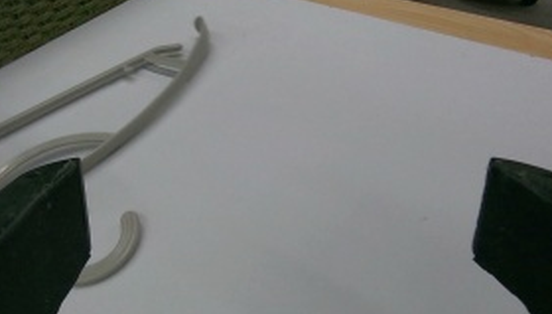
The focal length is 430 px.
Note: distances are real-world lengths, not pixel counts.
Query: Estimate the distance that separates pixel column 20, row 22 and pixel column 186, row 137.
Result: 241 millimetres
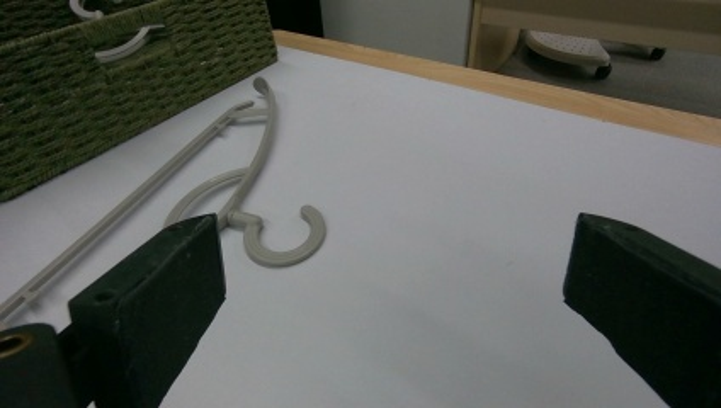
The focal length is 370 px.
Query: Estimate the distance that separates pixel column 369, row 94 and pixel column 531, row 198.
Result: 236 millimetres
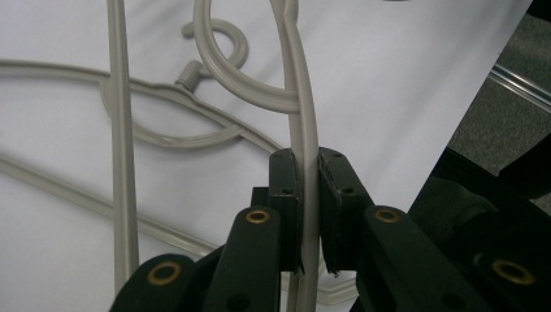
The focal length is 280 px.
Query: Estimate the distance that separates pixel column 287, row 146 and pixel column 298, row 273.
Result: 136 millimetres
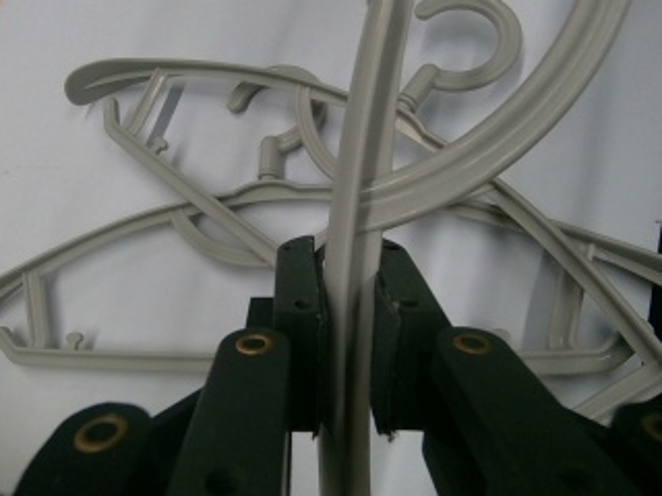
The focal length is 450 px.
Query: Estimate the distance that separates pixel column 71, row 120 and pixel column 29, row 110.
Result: 43 millimetres
